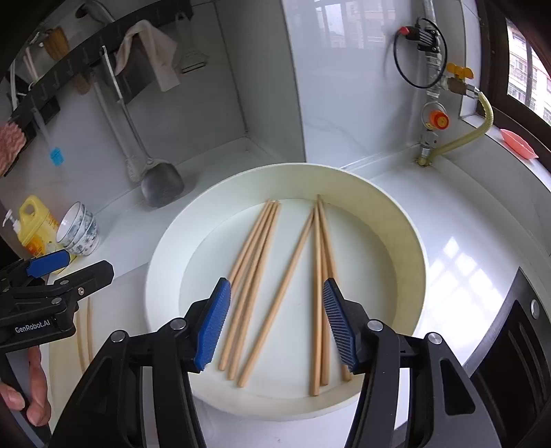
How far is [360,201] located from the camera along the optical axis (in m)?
0.254

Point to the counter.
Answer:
(465, 220)

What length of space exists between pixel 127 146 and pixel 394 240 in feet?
1.718

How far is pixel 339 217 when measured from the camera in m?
0.276

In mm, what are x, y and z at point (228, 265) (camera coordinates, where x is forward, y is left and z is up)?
(256, 60, -38)

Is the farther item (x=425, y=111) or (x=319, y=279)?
(x=425, y=111)

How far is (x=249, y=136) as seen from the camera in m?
0.468

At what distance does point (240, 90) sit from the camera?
37.7 centimetres

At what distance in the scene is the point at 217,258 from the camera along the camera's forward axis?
265 mm

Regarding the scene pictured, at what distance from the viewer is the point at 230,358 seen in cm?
18.3

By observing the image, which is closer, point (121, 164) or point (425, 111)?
point (425, 111)

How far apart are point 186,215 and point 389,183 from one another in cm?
33.9

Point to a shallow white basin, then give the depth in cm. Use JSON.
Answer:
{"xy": [406, 241], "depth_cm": 19.1}

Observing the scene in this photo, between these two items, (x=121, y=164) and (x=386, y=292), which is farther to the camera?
(x=121, y=164)

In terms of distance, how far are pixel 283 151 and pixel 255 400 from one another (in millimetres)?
347

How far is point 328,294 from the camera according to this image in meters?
0.109

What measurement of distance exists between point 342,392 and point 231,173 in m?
0.432

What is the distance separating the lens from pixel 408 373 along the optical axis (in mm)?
155

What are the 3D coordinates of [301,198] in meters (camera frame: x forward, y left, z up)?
(0.307, -0.037, 0.054)
